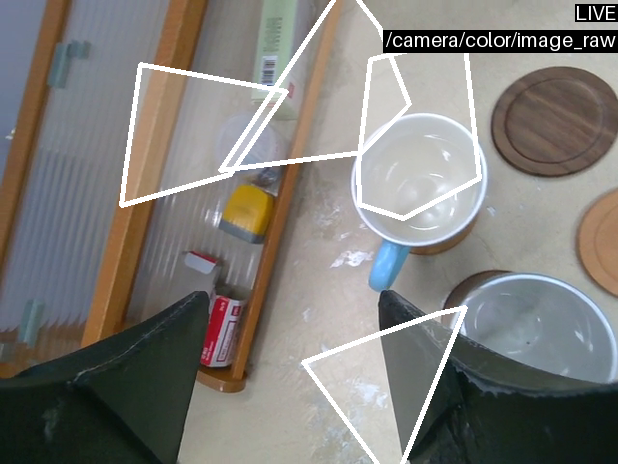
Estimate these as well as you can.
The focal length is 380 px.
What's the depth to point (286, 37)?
330 mm

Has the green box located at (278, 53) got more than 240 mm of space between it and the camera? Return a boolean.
true

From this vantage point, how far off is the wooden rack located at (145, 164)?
245 mm

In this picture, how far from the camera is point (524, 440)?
54 mm

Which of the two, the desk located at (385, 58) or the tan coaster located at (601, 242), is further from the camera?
the desk

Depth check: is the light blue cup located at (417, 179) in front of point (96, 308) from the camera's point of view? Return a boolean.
false

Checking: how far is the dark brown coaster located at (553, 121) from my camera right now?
298 mm

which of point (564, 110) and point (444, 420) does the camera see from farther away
point (564, 110)

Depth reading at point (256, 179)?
360 mm

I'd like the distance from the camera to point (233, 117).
344 mm

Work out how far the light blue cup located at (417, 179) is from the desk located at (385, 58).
127 mm

